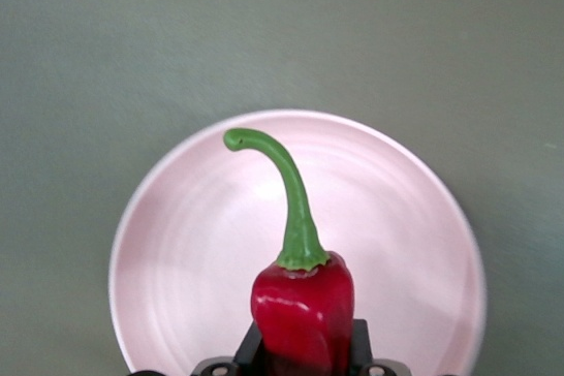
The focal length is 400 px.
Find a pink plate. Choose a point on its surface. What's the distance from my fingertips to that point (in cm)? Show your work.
Where the fingertips would meet: pixel (308, 357), depth ≈ 16.4 cm
Pink plate: pixel (200, 229), depth ≈ 22.0 cm
Forward = object depth − fingertip depth = 22.0 − 16.4 = 5.6 cm
Right of the fingertips ≈ -6.3 cm
Down from the fingertips ≈ -4.9 cm
Distance = √(forward² + right² + down²) = √(5.6² + (-6.3)² + (-4.9)²) = 9.7 cm
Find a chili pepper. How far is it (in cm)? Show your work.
Position in the image: (302, 299)
Edges: (252, 291), (352, 283)
Size in pixels = √((352 − 252)² + (291 − 283)²) = 100 px
True size ≈ 3.4 cm
Depth = focal length × true size / size in pixels = 400 × 3.4 / 100 = 13.6 cm
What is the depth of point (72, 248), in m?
0.237
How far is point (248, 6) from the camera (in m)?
0.217
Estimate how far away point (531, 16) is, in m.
0.211
